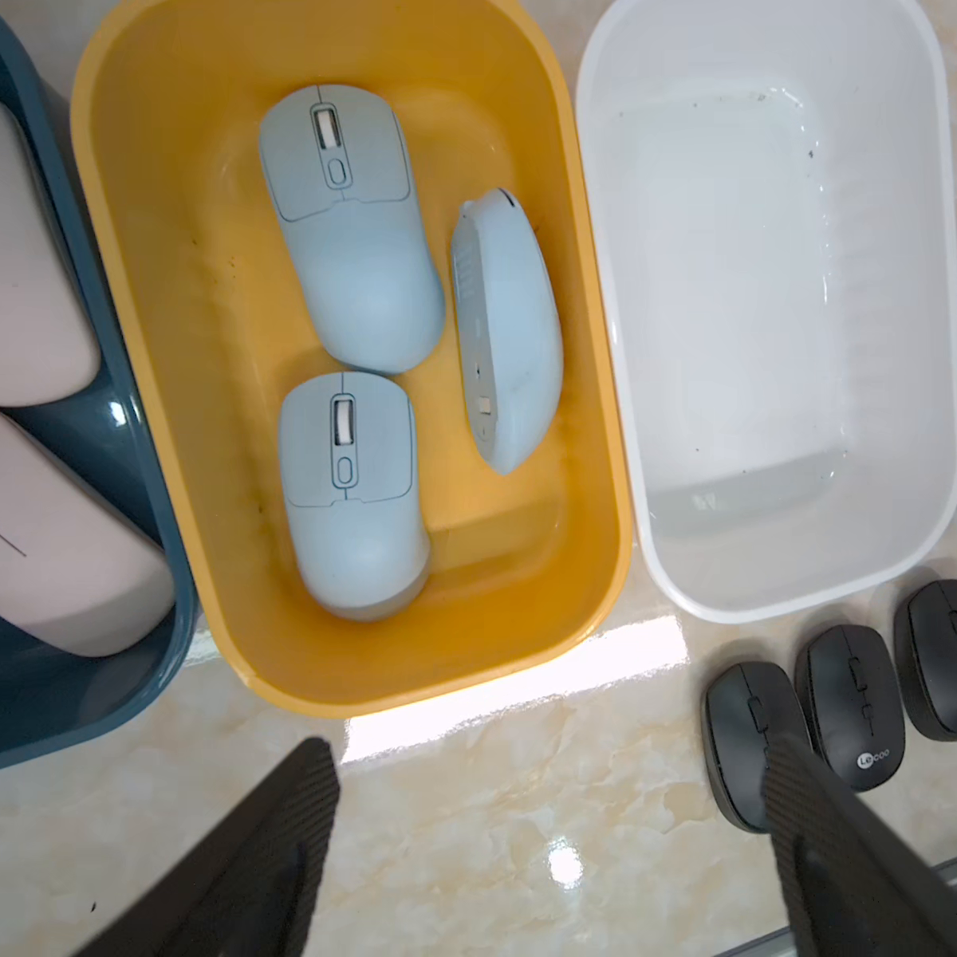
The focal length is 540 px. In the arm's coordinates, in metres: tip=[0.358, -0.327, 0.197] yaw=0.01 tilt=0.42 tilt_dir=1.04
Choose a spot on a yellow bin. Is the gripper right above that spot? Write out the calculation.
Yellow bin: at (185, 71)
Spot straight below the gripper: (475, 532)
Error right in the image ≈ -0.102 m
Error up in the image ≈ 0.172 m
Image right, in the arm's axes = (cos(yaw), sin(yaw)) = (cos(0.01), sin(0.01)) = (1.000, 0.010)
Image up, in the arm's axes = (-sin(yaw), cos(yaw)) = (-0.010, 1.000)
Move = error right · image right + error up · image up = -0.102 · (1.000, 0.010) + 0.172 · (-0.010, 1.000) = (-0.104, 0.171) m
Target = tip + move = (0.358, -0.327) + (-0.104, 0.171) = (0.254, -0.156) m
Length of the move = √((-0.104)² + 0.171²) = 0.200 m
Lined up (within 0.02 m)? 0.200 ≥ 0.02, so no
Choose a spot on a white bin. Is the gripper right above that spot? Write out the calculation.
White bin: at (765, 114)
Spot straight below the gripper: (475, 532)
Error right in the image ≈ 0.151 m
Error up in the image ≈ 0.197 m
Image right, in the arm's axes = (cos(yaw), sin(yaw)) = (cos(0.01), sin(0.01)) = (1.000, 0.010)
Image up, in the arm's axes = (-sin(yaw), cos(yaw)) = (-0.010, 1.000)
Move = error right · image right + error up · image up = 0.151 · (1.000, 0.010) + 0.197 · (-0.010, 1.000) = (0.149, 0.199) m
Target = tip + move = (0.358, -0.327) + (0.149, 0.199) = (0.507, -0.128) m
Length of the move = √(0.149² + 0.199²) = 0.249 m
Lined up (within 0.02 m)? 0.249 ≥ 0.02, so no
